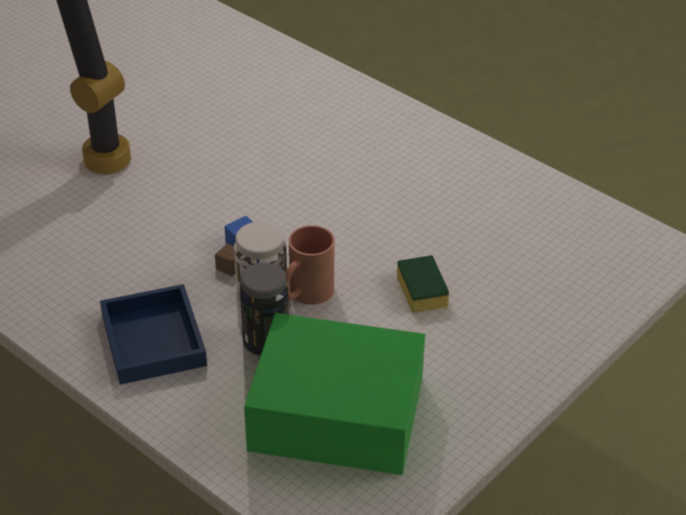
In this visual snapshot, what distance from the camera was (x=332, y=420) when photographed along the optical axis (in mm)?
1738

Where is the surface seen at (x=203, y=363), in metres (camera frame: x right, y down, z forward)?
(-0.199, 0.150, 1.924)

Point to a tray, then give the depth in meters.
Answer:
[153, 334], 1.974 meters

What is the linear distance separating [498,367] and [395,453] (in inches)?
9.99

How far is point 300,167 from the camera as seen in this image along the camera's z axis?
7.480ft

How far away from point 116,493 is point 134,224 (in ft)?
2.063

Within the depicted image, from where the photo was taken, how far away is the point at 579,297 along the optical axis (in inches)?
80.43

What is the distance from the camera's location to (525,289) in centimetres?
205.7

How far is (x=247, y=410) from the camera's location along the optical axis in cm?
175.6

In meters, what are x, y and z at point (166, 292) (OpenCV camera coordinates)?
(-0.263, 0.053, 2.007)

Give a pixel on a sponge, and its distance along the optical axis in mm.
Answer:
[422,284], 2016 mm

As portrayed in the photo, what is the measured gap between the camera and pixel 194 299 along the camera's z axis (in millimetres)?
2035

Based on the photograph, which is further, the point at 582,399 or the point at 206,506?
the point at 582,399

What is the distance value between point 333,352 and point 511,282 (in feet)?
1.222

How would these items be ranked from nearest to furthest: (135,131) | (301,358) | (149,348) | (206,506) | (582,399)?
1. (301,358)
2. (149,348)
3. (135,131)
4. (206,506)
5. (582,399)

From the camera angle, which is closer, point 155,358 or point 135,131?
point 155,358

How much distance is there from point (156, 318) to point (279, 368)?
0.913 feet

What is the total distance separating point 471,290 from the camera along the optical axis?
2.053 metres

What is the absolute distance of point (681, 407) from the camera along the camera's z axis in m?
2.714
